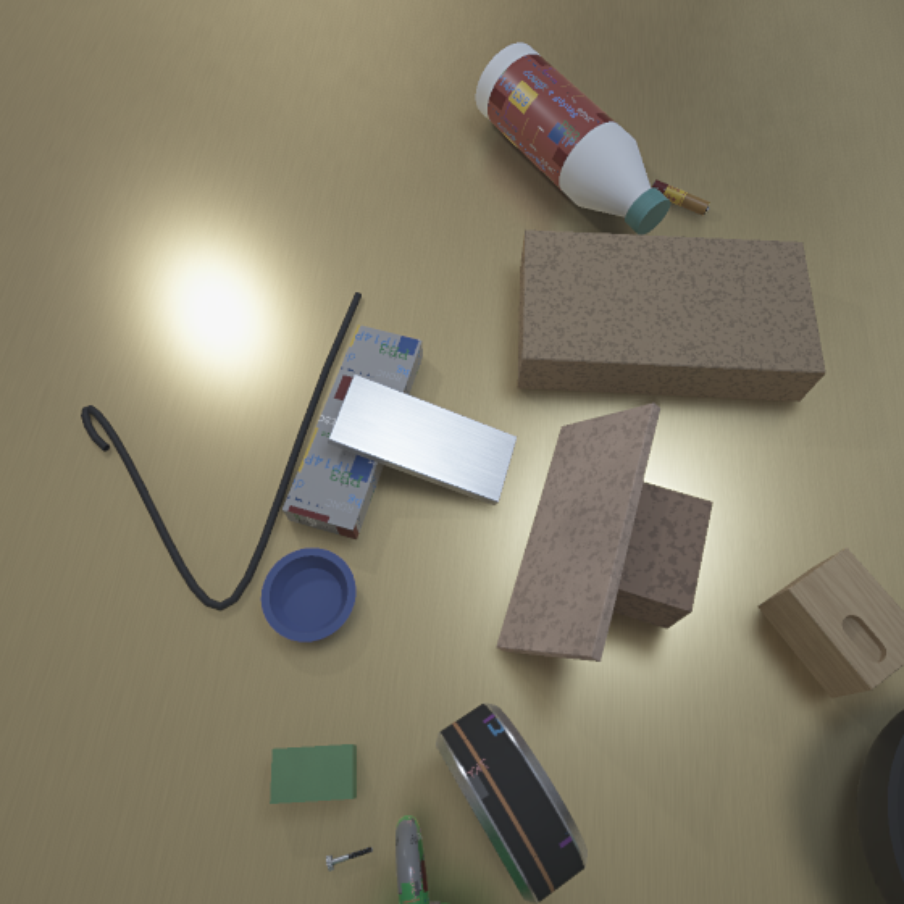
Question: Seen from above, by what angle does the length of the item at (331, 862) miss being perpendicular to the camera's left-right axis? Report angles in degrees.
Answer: About 73°.

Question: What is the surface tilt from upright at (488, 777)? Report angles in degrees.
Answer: About 71°.

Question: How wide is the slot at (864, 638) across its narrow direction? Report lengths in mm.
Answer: About 13 millimetres.

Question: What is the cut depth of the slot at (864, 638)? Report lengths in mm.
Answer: About 5 millimetres.

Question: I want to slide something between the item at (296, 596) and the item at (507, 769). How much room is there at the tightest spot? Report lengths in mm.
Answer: About 84 millimetres.

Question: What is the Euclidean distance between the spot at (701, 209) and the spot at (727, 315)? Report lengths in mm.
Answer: About 120 millimetres.

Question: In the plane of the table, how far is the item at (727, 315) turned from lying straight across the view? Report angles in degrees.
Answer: About 3°.

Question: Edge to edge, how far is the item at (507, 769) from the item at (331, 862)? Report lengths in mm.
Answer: About 53 millimetres.

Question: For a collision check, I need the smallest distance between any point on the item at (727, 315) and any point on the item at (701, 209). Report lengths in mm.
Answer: About 51 millimetres.

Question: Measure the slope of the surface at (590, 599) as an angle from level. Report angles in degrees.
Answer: About 52°.

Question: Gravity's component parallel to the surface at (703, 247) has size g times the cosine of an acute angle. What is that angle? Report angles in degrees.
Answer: About 90°.

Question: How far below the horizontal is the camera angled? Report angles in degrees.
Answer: About 66°.

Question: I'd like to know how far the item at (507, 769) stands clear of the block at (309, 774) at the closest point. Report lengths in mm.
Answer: About 46 millimetres.

